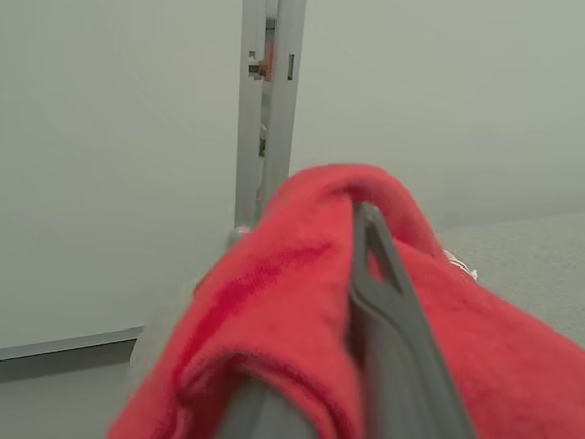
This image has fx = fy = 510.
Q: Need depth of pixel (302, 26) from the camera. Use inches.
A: 26.4 inches
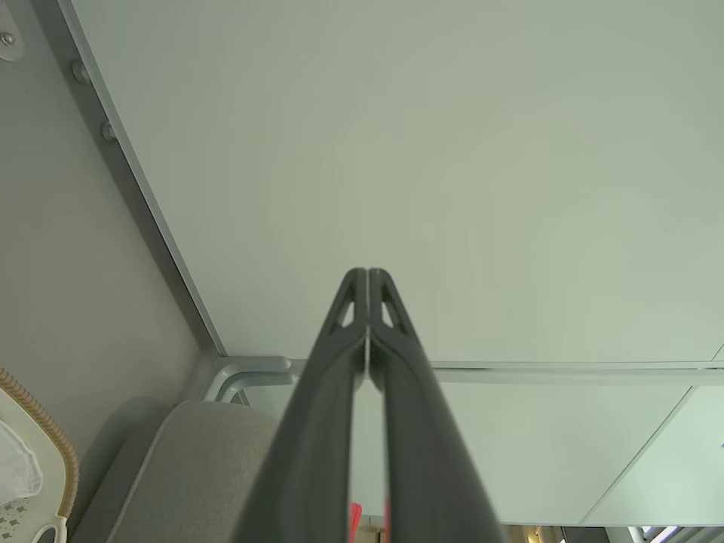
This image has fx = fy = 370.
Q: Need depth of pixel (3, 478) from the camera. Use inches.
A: 14.7 inches
